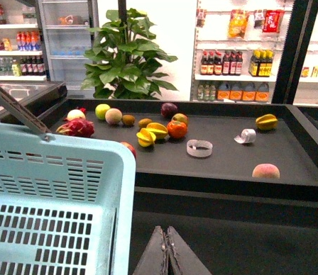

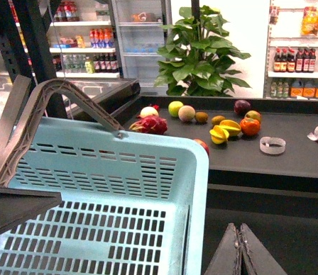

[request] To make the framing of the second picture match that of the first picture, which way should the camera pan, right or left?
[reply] right
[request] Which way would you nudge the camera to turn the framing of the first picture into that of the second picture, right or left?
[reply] left
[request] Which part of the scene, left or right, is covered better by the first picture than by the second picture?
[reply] right
